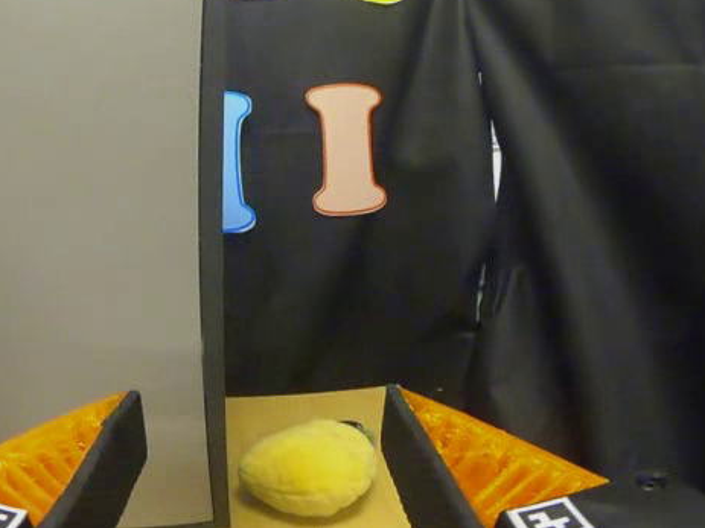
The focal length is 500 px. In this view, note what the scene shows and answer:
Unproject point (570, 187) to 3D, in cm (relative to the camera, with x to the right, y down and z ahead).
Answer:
(41.5, -14.5, 83.9)

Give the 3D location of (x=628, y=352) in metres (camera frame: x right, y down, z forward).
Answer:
(0.475, 0.186, 0.724)

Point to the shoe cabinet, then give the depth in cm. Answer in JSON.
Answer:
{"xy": [51, 139], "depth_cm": 22.6}

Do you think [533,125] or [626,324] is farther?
[533,125]

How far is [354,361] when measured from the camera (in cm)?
109.7

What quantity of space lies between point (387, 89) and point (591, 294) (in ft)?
2.129

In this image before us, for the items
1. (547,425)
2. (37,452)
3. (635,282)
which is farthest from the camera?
(547,425)

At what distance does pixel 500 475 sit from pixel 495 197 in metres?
1.021

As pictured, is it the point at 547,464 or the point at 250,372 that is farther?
the point at 250,372

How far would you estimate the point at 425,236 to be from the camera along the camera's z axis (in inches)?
42.37

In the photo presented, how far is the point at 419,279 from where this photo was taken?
3.577ft

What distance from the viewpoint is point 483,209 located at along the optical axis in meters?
1.065

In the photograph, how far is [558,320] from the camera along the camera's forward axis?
2.896 feet

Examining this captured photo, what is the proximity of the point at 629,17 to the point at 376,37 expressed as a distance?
0.569m

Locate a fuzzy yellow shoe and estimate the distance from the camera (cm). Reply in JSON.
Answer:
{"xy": [308, 467], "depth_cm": 56.2}

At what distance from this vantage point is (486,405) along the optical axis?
3.479 feet

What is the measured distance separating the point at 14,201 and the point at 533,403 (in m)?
0.985

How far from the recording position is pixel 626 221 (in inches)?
28.64

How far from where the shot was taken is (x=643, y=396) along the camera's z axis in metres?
0.684
